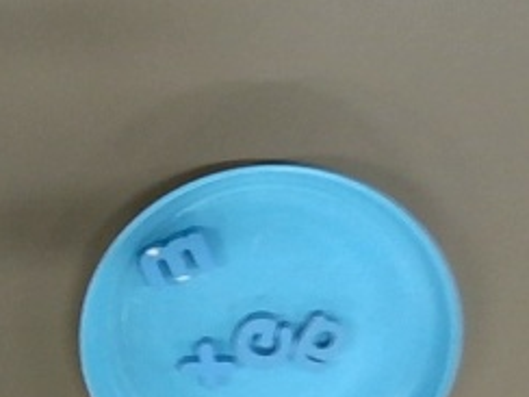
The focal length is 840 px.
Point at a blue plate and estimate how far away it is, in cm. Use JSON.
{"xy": [272, 315], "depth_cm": 45.1}
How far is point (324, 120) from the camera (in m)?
0.427
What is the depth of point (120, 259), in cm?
42.7
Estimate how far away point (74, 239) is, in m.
0.440
